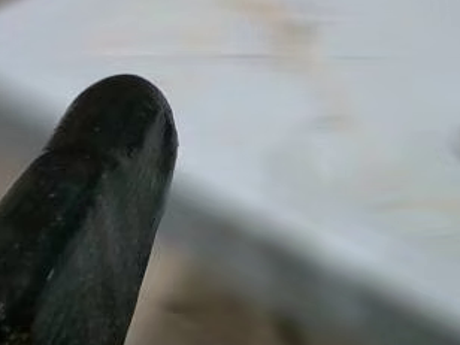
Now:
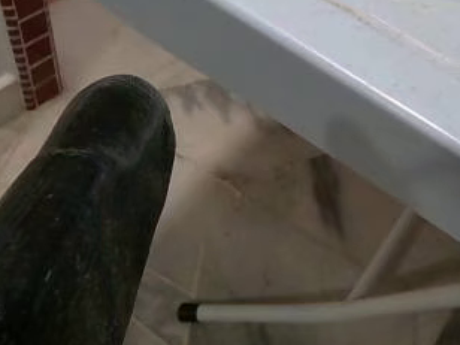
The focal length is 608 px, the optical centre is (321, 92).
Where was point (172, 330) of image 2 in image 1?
out of view
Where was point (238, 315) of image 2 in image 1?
out of view
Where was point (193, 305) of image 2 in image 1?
out of view
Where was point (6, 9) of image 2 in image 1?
out of view
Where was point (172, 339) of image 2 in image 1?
out of view
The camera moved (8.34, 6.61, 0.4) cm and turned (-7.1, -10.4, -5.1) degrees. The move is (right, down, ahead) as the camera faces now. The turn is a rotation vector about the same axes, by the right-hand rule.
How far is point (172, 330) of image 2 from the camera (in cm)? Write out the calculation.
Same point in image 1: out of view, so can't triangulate
Depth: about 83.6 cm
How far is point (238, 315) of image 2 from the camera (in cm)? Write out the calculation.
Same point in image 1: out of view, so can't triangulate
Depth: about 81.7 cm
